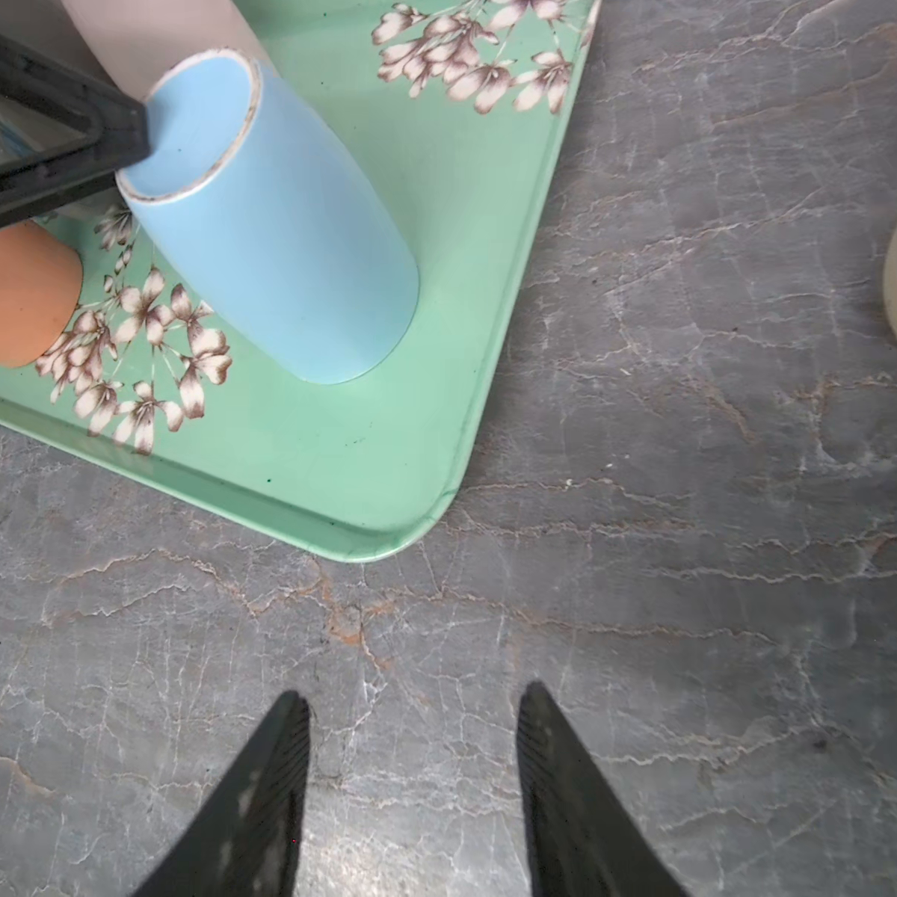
[request] Which way should the blue cup slide to get closer to the centre of the photo, left or right?
[A] left [B] right
[reply] [B] right
[request] If the blue cup were pushed directly toward the centre of the photo, which way would it move in the image, right or left?
[A] left [B] right
[reply] [B] right
